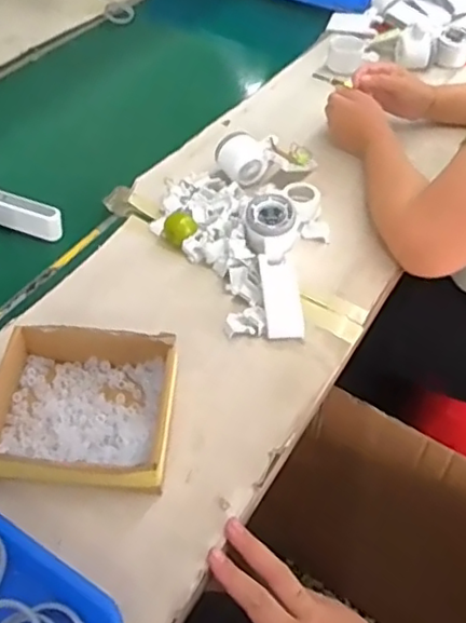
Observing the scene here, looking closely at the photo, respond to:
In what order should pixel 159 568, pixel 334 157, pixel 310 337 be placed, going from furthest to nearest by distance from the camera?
pixel 334 157 → pixel 310 337 → pixel 159 568

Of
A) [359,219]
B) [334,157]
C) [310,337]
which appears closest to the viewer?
[310,337]

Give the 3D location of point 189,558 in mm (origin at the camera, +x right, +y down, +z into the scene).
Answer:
(-37, 200, 565)

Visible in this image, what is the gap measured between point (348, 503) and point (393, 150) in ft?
2.444

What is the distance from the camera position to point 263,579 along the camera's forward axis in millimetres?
561

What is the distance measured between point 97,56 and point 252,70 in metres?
0.454

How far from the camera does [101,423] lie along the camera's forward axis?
24.87 inches

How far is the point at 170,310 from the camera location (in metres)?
0.752

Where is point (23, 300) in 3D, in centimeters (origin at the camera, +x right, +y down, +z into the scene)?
(-24.3, -1.2, 74.3)

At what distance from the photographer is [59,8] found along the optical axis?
1.376m

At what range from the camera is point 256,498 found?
60.9 centimetres

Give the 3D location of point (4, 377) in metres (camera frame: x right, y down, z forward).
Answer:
(-0.219, 0.063, 0.623)

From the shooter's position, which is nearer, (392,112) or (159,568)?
(159,568)

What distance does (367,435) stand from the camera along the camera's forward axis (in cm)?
92.1

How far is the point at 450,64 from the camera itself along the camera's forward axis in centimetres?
114.8

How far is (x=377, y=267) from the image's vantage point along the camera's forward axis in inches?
31.71

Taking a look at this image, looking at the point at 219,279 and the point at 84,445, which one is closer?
the point at 84,445

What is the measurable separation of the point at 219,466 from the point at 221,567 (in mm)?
85

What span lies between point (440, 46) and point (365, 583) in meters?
0.978

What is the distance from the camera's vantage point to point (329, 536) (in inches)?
53.02

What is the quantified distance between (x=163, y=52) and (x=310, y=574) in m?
1.297

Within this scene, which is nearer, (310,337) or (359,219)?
(310,337)

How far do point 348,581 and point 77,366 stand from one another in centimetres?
86.0
